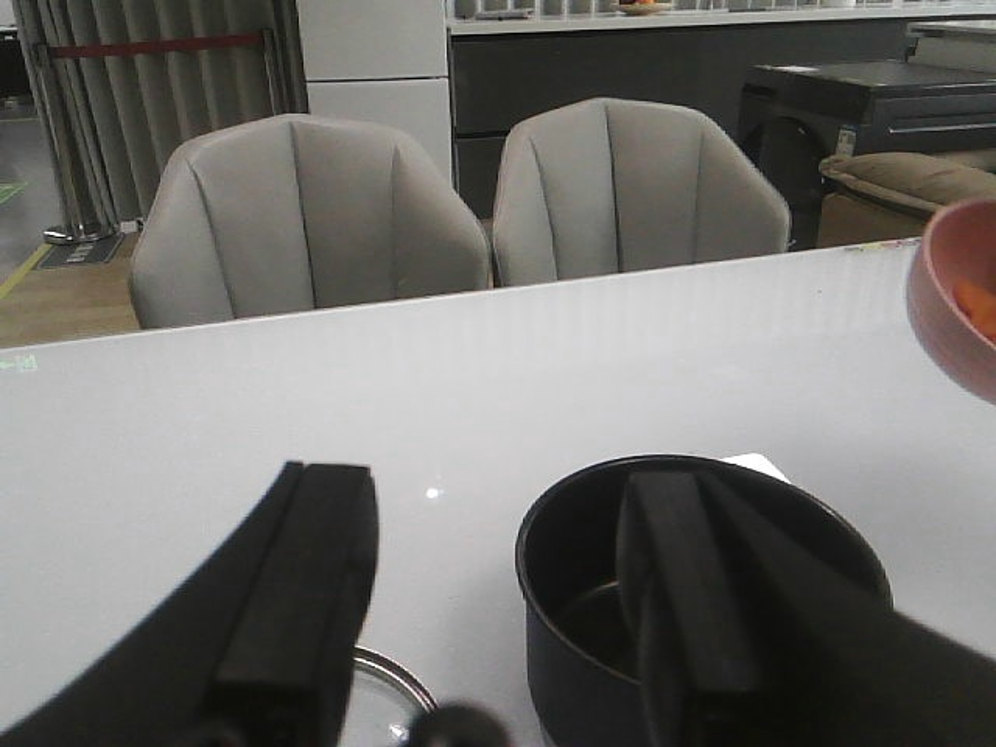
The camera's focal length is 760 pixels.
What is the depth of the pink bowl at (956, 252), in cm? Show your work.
Physical size: about 9.3 cm
Edge pixels: (951, 206), (951, 377)
Apparent size = 377 - 206 = 171 px
Distance from the camera = focal length * physical size / apparent size = 760 * 9.3 / 171 = 41.3 cm
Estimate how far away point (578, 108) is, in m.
1.256
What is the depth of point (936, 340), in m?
0.389
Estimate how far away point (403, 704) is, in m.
0.395
